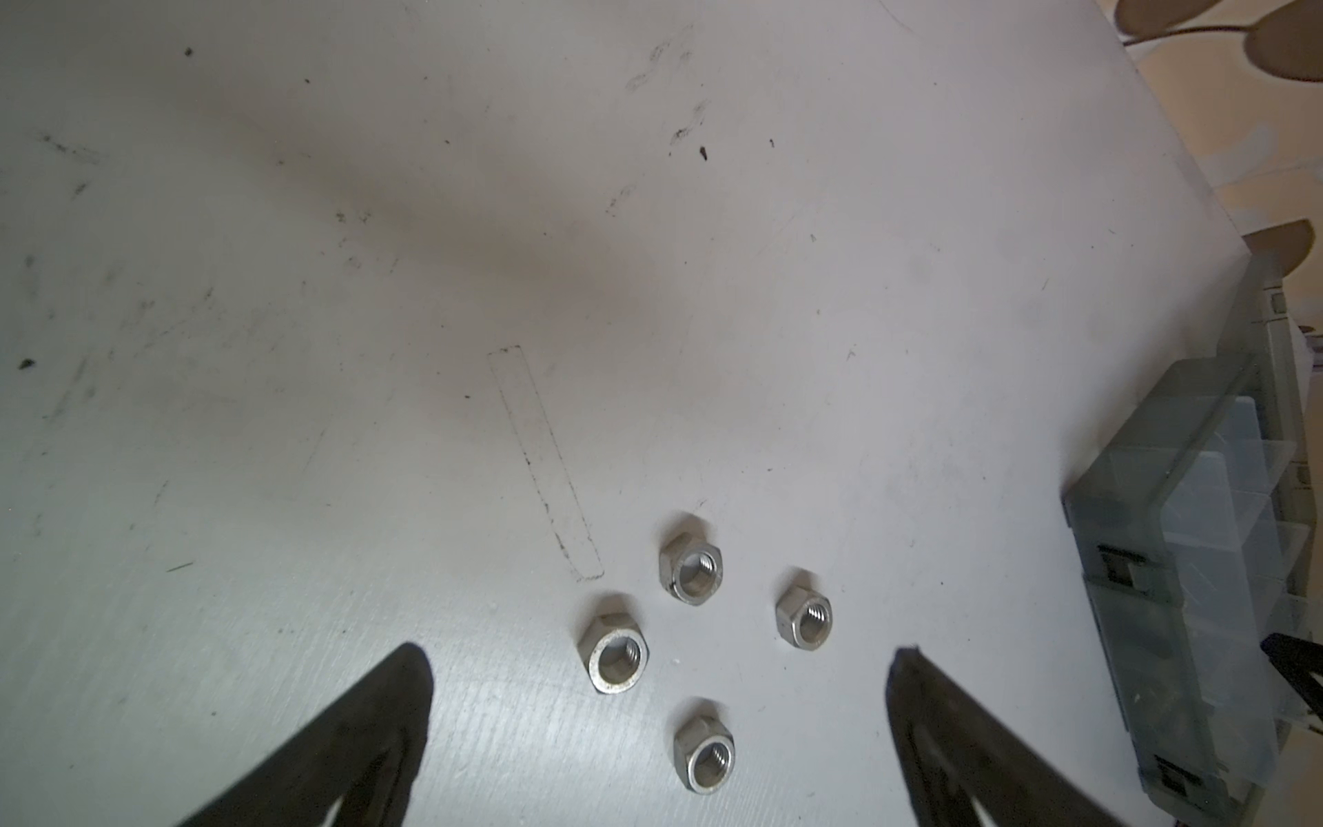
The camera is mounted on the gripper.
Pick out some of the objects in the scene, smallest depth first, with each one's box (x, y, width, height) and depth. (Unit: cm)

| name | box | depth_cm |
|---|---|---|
| silver metal hex nut | [578, 613, 70, 81] | 17.8 |
| silver metal hex nut | [659, 532, 64, 74] | 19.8 |
| silver metal hex nut | [674, 715, 61, 80] | 20.1 |
| silver metal hex nut | [775, 586, 58, 65] | 22.7 |

